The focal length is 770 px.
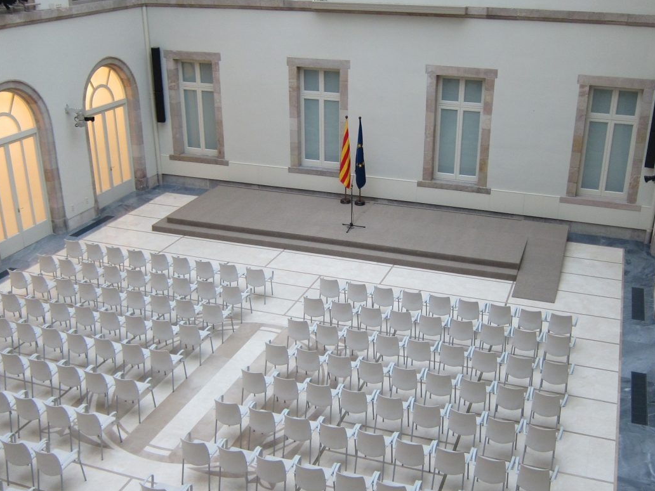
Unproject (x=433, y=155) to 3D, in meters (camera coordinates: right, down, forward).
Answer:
(2.38, -2.00, 17.25)

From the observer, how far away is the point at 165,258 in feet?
45.6

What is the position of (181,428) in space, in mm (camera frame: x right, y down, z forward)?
(-1903, 2384, 9932)

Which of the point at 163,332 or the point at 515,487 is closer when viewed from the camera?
the point at 515,487

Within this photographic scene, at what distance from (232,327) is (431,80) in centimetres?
749

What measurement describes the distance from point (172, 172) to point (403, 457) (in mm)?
12979

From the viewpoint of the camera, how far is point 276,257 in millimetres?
15348

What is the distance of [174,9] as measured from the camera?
60.7ft

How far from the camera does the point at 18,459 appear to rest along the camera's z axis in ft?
28.3

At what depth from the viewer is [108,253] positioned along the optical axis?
46.2 feet

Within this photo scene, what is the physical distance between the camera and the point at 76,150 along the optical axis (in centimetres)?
1692

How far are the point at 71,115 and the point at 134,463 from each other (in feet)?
31.6

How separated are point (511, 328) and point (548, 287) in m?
2.39

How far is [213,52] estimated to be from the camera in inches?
727

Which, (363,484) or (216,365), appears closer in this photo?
(363,484)

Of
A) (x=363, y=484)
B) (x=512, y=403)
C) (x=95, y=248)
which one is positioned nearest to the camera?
(x=363, y=484)

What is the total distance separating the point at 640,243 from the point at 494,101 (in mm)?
4281

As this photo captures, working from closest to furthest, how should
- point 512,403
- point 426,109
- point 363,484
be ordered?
point 363,484, point 512,403, point 426,109

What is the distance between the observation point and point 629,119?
1575cm

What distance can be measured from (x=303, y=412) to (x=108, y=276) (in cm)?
506

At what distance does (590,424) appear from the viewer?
9.92 metres

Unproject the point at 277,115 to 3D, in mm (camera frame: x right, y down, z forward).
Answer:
(-1187, -3055, 18310)

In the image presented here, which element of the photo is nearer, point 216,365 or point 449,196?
point 216,365
